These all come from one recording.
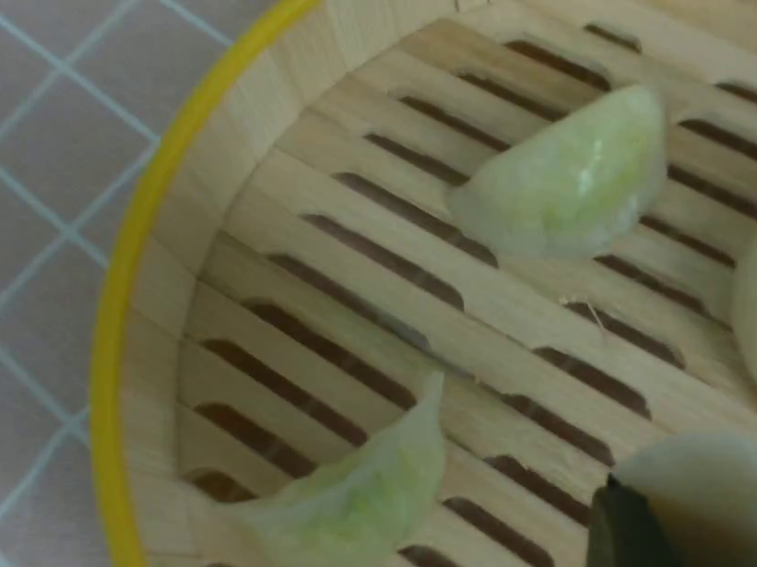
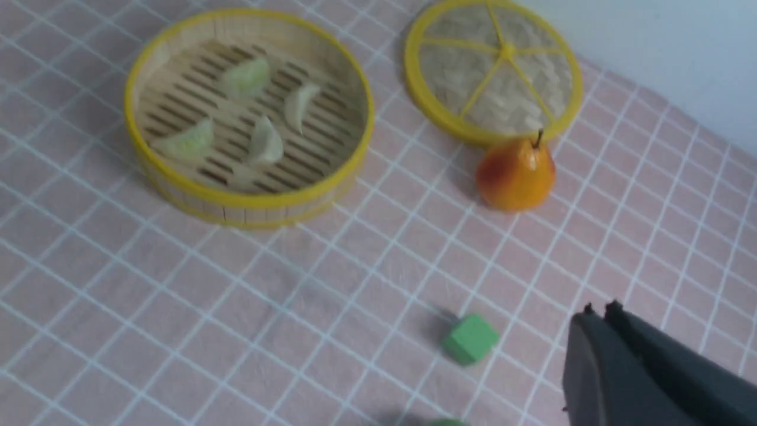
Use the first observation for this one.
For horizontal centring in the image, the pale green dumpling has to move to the left.
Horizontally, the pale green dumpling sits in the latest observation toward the left.
